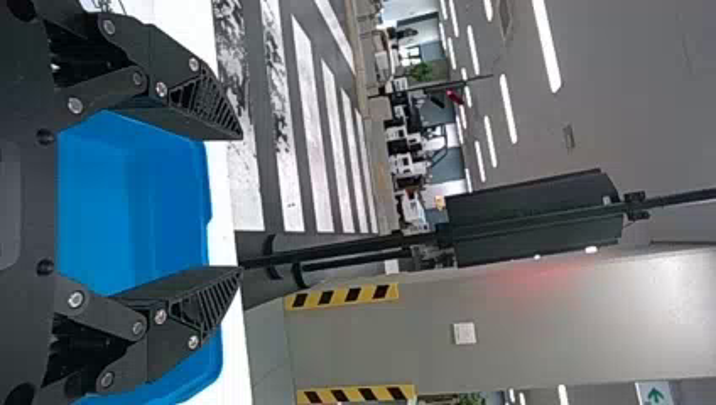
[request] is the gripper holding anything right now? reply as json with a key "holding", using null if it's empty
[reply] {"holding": null}
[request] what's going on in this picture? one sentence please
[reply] a sideways view from a robot's wrist shows a black two-fingered gripper open over a blue plastic container on a white surface, with an office-like indoor space in the background.
[request] Please report the distance between the lens and pixel 66,178. In feet, please. Format: JSON
[reply] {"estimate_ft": 1.3}
[request] Who's closer to the camera, the bin at 134,210 or pixel 559,198? Format: JSON
[reply] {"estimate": "bin at 134,210"}
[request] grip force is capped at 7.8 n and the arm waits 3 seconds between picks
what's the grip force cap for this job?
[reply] 7.8 n
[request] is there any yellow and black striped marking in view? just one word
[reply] yes
[request] What distance is pixel 306,292 from the camera at in feet? Format: JSON
[reply] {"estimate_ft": 8.3}
